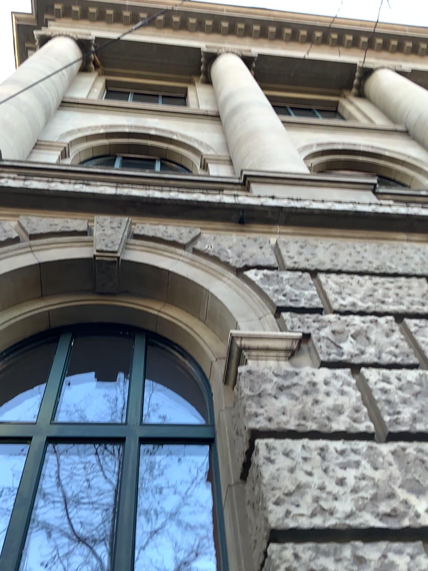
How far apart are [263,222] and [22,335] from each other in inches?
83.9

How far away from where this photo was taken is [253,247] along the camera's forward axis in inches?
166

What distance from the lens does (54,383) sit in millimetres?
4134

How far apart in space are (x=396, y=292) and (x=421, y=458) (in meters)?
1.50

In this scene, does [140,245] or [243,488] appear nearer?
[243,488]

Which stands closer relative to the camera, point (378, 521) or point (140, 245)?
point (378, 521)

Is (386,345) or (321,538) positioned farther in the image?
(386,345)

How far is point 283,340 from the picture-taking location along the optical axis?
323 cm

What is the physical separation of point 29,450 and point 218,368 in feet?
4.07

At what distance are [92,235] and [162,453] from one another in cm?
175

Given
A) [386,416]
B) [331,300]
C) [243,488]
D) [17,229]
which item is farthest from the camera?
[17,229]

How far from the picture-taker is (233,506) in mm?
2587

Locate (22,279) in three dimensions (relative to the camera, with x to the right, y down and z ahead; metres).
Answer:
(-1.34, -0.04, 3.75)

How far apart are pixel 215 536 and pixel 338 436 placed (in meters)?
0.86

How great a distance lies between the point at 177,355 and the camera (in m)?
4.03

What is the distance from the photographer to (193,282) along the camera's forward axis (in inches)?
150

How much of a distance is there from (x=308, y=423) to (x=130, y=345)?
5.78 feet

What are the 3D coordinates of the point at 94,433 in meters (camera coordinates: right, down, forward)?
(-0.71, 0.89, 3.24)

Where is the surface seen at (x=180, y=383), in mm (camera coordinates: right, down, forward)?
(-274, 799, 4412)

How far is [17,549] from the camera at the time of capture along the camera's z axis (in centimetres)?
264

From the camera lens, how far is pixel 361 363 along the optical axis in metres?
3.13

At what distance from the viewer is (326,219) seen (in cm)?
463

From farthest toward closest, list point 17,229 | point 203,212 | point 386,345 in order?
point 203,212, point 17,229, point 386,345
